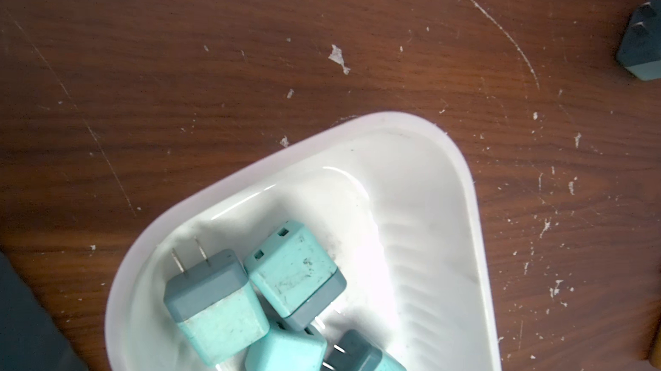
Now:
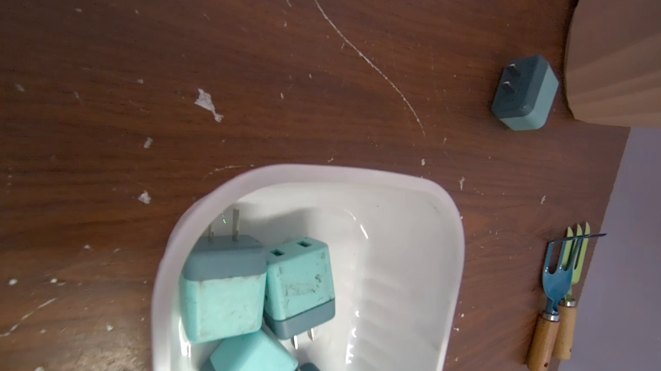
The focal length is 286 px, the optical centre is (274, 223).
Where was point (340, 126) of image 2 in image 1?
[452, 79]
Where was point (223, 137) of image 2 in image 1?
[349, 88]
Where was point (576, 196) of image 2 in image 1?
out of view
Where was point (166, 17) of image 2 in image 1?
out of view
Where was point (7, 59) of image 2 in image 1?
[200, 24]
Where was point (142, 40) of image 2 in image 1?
[291, 3]
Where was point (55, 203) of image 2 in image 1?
[223, 144]
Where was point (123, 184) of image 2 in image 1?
[271, 130]
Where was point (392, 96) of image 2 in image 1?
[505, 47]
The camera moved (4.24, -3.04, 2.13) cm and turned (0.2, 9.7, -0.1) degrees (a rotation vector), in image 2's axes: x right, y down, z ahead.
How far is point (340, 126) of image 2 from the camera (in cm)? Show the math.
Match in image 1: (452, 79)
Lens distortion: small, but non-square pixels can throw off triangulation
Estimated depth: about 18.8 cm
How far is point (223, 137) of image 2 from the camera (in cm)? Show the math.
Match in image 1: (349, 88)
Lens distortion: small, but non-square pixels can throw off triangulation
Estimated depth: about 15.1 cm
